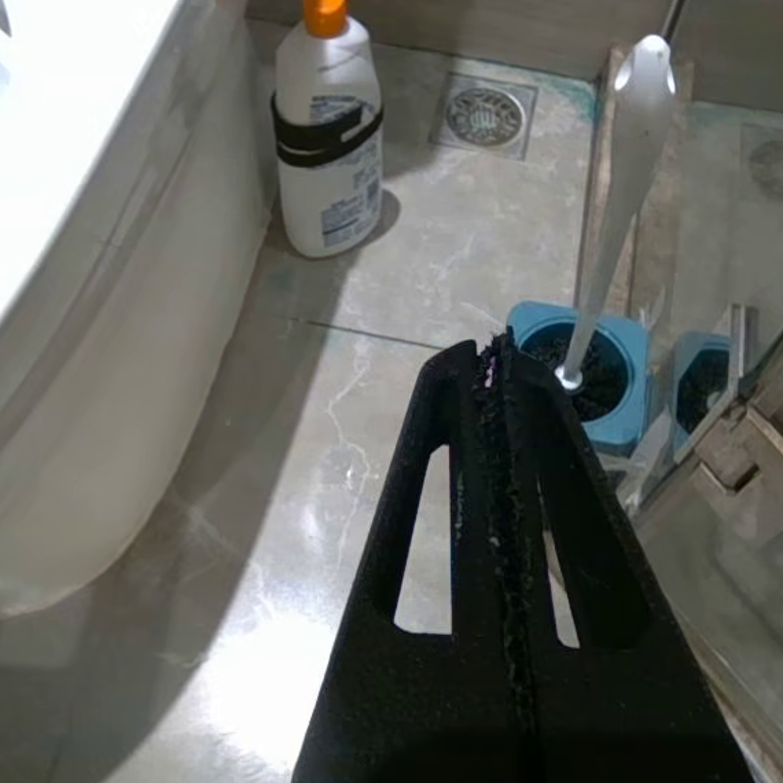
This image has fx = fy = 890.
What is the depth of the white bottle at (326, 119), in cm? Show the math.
Real size ≈ 8.1 cm
Edge pixels: (275, 119), (381, 119)
Size in the image = 381 - 275 = 106 px
Depth = focal length * real size / size in the image = 890 * 8.1 / 106 = 68.0 cm
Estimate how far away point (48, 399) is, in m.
0.434
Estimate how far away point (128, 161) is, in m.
0.398
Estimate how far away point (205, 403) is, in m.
0.737
